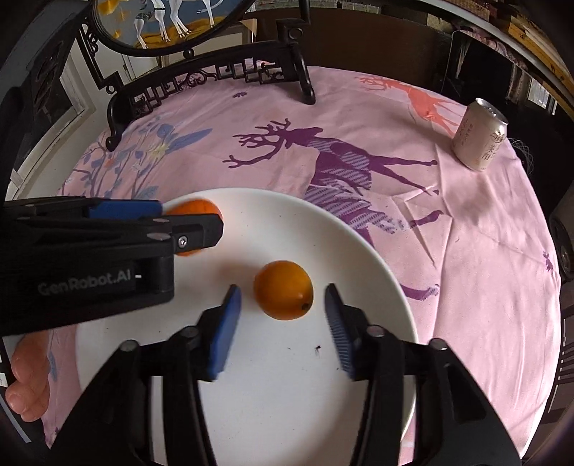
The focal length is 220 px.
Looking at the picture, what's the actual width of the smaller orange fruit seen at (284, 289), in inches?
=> 1.3 in
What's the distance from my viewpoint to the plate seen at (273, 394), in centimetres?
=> 11.6 cm
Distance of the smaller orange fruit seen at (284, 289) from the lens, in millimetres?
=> 112 mm
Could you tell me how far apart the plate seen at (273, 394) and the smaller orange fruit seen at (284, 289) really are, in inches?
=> 3.0 in
